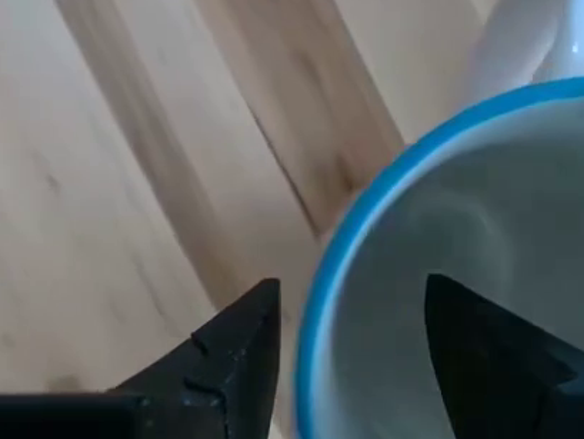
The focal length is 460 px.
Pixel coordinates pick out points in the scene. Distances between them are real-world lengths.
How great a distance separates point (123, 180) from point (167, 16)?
2.36 inches

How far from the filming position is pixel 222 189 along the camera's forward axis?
0.167m

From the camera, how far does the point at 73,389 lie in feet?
0.568

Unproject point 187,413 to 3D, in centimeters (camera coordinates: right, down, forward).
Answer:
(-1.0, 2.0, 4.7)

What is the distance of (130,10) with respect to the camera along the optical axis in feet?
0.539

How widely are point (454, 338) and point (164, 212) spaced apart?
114mm

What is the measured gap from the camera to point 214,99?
16.5 cm

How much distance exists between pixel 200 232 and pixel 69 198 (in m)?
0.049

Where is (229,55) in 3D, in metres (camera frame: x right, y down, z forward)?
(-0.022, -0.058, 0.164)

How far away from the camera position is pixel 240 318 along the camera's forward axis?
3.24 inches

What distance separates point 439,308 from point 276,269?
0.082 meters

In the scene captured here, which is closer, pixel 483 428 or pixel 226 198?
pixel 483 428

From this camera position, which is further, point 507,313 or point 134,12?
point 134,12

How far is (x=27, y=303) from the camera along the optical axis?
17.2cm

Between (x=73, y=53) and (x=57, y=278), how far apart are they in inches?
3.16

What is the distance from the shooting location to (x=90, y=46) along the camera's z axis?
166 mm

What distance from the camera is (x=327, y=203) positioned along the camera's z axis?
166mm

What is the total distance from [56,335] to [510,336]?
0.519 ft

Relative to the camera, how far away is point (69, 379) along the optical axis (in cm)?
17.3

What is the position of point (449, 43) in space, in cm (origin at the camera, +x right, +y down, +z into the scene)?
(5.6, -6.2, 16.1)

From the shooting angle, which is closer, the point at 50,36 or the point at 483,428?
the point at 483,428
